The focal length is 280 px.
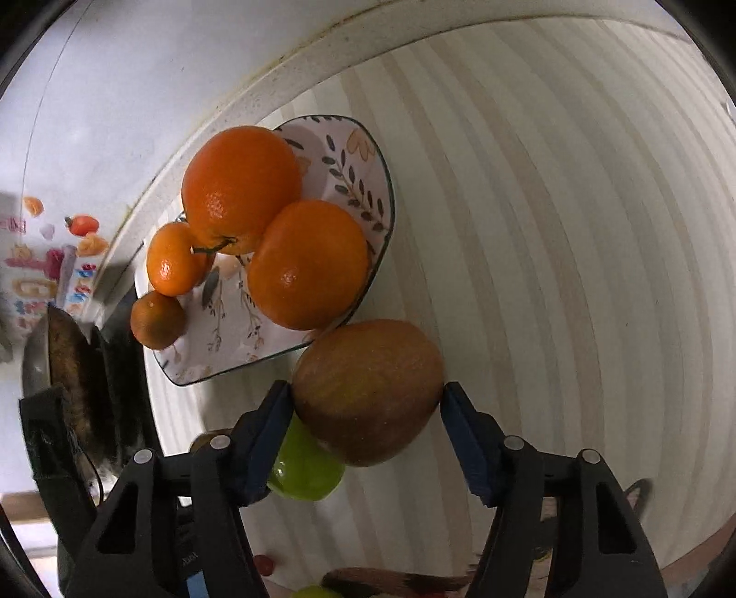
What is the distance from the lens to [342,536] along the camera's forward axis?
163 millimetres

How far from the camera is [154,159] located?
0.216 metres

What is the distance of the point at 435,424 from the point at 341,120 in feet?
0.606

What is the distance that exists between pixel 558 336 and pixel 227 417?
0.819ft

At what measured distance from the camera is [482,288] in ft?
0.445

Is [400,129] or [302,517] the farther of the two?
[302,517]

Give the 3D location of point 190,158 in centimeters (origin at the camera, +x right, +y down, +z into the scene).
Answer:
(-18.8, -16.7, 22.9)

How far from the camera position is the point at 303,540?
0.178 metres

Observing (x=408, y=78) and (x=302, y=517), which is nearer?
(x=408, y=78)

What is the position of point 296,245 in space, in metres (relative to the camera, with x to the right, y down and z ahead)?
(-0.028, -0.027, 0.111)

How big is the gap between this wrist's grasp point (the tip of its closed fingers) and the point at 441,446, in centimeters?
5.5

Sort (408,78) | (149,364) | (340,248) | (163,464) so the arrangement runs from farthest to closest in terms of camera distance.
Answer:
(149,364), (408,78), (340,248), (163,464)

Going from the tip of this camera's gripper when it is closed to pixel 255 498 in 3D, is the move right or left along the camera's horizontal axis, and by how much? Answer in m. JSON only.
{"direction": "left", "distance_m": 0.033}

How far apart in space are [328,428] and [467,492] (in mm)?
98

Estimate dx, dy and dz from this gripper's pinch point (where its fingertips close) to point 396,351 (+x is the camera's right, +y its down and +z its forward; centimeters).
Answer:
(1.0, -2.3, -2.7)

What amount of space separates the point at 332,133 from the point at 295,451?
185 mm

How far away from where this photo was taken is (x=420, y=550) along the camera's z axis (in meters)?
0.138

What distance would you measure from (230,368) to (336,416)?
0.368ft

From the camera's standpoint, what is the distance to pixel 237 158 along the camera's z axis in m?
0.116

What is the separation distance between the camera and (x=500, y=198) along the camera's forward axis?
132 mm

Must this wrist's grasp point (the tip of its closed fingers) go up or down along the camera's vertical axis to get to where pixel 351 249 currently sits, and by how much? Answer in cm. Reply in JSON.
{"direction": "up", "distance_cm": 6.3}

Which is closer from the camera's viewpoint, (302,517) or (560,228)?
(560,228)

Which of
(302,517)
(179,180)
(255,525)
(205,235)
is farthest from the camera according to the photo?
(179,180)

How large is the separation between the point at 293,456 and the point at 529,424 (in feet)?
0.395

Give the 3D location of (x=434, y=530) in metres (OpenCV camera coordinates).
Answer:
(0.043, 0.136, 0.136)

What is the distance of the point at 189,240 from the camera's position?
19.1 centimetres

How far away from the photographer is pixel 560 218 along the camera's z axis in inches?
4.62
